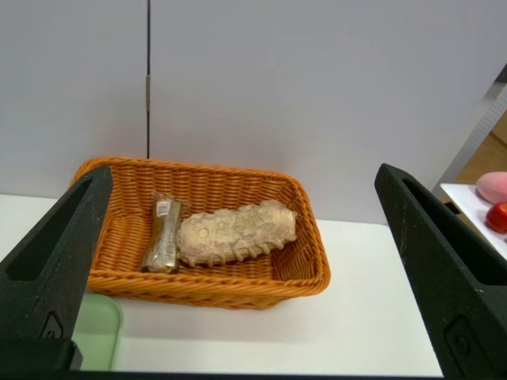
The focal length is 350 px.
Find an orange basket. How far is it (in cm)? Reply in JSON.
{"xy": [280, 284], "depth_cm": 34.0}
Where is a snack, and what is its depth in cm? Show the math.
Pixel: (223, 236)
Endpoints: (178, 245), (295, 223)
Apparent size = sqrt((295 - 178)**2 + (245 - 223)**2) = 119 px
Real size ~ 14.2 cm
Depth = focal length * real size / apparent size = 350 * 14.2 / 119 = 41.8 cm
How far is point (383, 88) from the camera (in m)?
0.41
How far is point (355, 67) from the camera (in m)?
0.39
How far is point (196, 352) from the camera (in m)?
0.37
